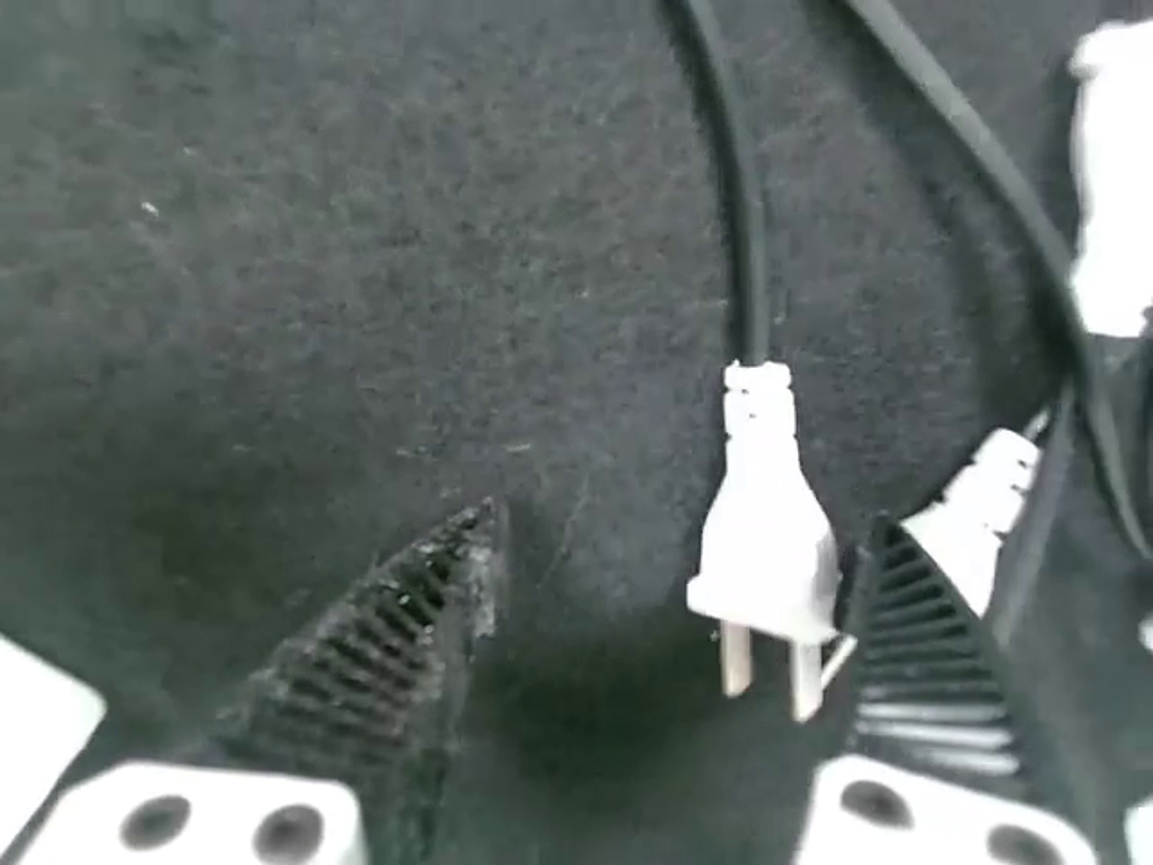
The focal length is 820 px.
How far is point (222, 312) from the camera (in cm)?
12.3
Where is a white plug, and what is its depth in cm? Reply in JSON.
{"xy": [770, 575], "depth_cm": 13.5}
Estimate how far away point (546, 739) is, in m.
0.152
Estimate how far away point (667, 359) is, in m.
0.132
